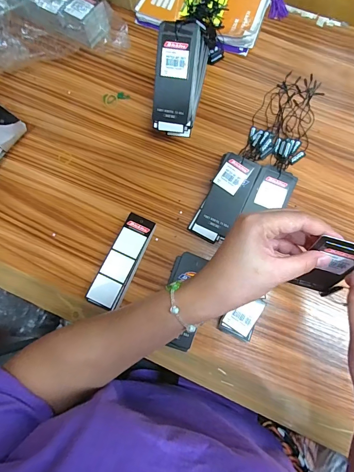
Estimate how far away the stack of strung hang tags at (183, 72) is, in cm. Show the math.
Opposite edges: (185, 22), (176, 136)
Real size: about 16.1 cm
Apparent size = sqrt((185 - 176)^2 + (136 - 22)^2) = 114 px
Focal length: about 310 px
Depth = focal length * real size / apparent size = 310 * 16.1 / 114 = 43.8 cm
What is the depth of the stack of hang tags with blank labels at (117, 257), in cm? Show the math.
Opposite edges: (144, 217), (99, 307)
Real size: about 13.0 cm
Apparent size = sqrt((144 - 99)^2 + (307 - 217)^2) = 101 px
Depth = focal length * real size / apparent size = 310 * 13.0 / 101 = 39.9 cm
